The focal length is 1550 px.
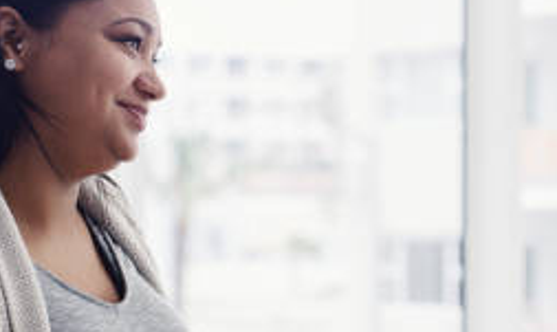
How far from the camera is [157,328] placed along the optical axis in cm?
185

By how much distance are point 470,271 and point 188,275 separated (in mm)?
567

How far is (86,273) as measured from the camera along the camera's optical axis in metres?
1.84

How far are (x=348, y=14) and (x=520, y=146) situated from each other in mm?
419

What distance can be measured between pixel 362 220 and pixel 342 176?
0.09m

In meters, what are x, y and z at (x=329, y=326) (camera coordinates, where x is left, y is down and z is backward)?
(-0.10, 0.30, -2.92)

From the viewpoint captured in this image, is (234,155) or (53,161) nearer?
(53,161)

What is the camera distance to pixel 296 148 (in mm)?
2880

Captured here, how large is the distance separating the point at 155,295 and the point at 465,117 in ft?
3.96

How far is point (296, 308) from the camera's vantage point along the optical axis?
9.45ft

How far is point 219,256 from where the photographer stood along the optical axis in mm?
2782

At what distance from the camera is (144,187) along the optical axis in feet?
8.65

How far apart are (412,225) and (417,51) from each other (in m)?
0.34

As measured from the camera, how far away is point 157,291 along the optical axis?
196cm

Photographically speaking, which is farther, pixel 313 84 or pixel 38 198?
pixel 313 84

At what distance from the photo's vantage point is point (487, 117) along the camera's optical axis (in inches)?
117

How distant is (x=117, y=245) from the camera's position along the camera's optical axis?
196cm

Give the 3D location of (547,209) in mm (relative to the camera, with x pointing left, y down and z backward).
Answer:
(-539, 88, -3082)

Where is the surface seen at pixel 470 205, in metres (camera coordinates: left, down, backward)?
(-0.37, 0.08, -2.97)

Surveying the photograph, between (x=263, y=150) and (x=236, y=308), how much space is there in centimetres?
29

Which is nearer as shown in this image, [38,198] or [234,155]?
[38,198]
